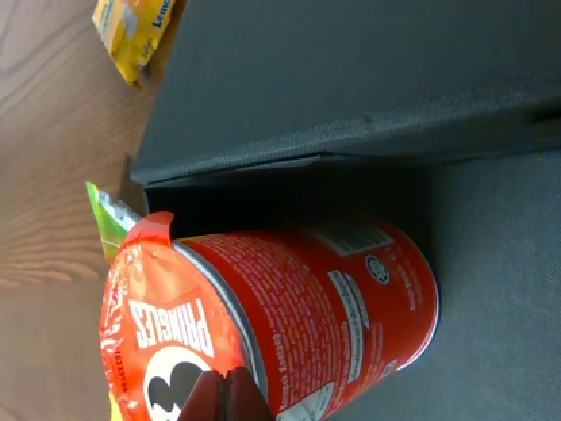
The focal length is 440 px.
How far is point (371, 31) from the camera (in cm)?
9.8
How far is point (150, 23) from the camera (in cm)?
25.2
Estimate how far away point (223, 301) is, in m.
0.103
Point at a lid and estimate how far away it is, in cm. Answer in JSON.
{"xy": [171, 337], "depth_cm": 11.8}
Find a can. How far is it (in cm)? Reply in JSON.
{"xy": [299, 303], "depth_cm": 11.3}
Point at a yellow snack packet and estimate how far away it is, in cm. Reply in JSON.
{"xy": [139, 25], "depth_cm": 25.0}
